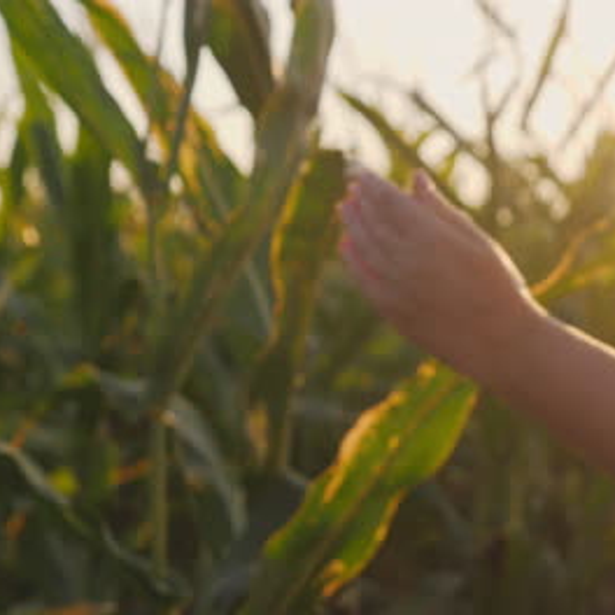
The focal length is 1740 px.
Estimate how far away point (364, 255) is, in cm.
117.5
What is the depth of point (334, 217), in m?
1.193
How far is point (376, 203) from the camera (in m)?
1.152
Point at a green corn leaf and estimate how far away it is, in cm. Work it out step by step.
Pixel: (297, 294)
Endpoints: (269, 464), (324, 152)
Span in the image = sqrt((324 - 269)**2 + (464 - 152)**2) = 317 px
Real span ~ 21.5 cm
Distance from the camera = focal length * real span / span in the image = 1740 * 21.5 / 317 = 118.0 cm
